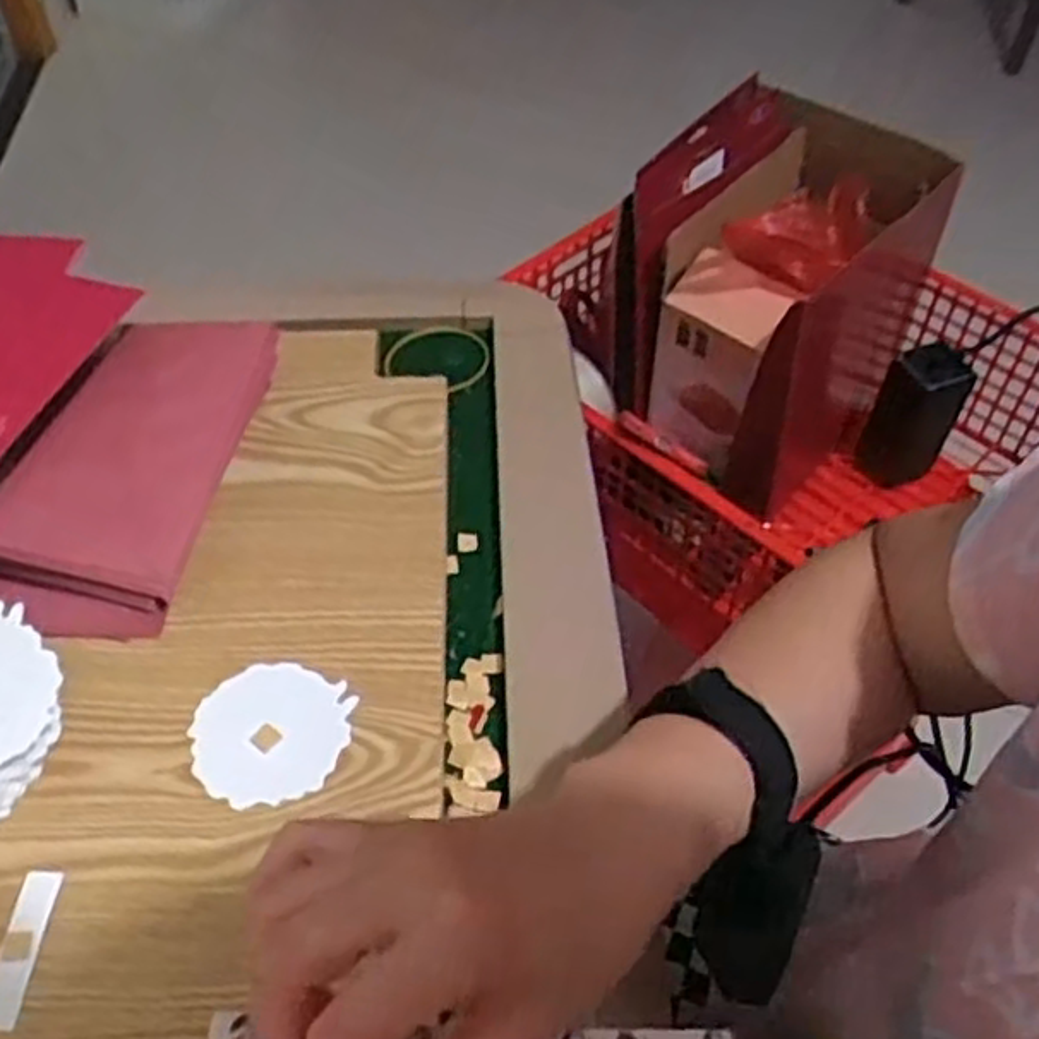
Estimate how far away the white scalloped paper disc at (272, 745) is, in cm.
47.0
